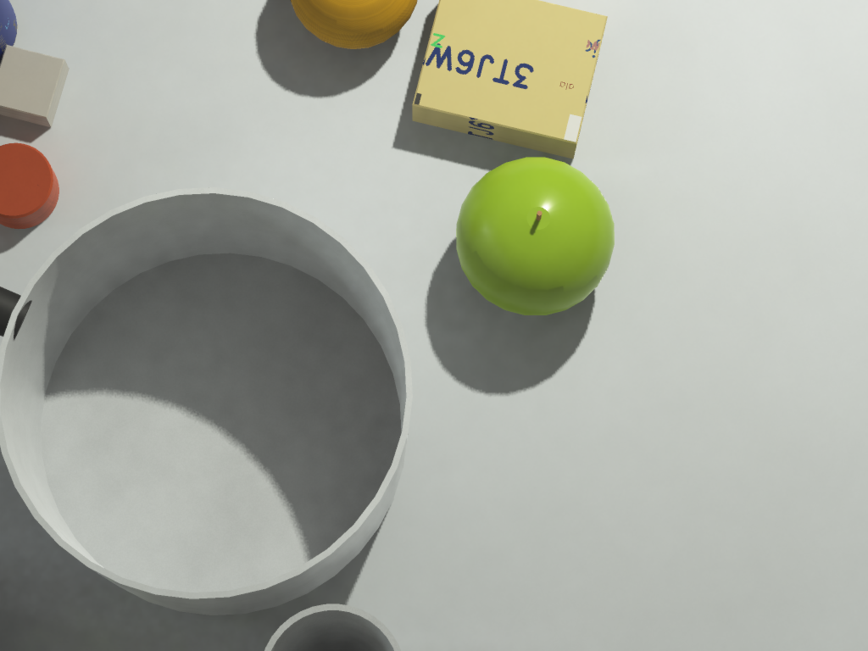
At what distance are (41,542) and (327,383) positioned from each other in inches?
6.67

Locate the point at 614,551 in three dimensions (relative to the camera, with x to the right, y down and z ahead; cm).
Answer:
(9.4, 11.7, 128.8)

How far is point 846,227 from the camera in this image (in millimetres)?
1325

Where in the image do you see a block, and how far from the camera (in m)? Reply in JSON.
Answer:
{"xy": [30, 85], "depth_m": 1.320}

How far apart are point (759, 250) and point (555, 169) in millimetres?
132

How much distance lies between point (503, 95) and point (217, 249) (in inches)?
6.72

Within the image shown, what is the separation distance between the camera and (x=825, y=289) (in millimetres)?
1318

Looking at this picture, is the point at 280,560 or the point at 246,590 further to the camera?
the point at 280,560

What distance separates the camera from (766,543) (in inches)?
50.78

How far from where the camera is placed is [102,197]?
132.6 centimetres

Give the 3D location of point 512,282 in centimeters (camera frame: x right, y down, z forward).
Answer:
(4.0, -2.2, 125.4)

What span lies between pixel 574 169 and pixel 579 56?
7.4 cm

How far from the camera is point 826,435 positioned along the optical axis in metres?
1.302

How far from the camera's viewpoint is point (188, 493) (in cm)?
128.9

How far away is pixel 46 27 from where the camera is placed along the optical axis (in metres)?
1.345

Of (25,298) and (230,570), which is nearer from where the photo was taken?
(25,298)

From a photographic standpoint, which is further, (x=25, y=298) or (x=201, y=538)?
(x=201, y=538)

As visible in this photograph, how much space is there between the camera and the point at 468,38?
131.4 centimetres
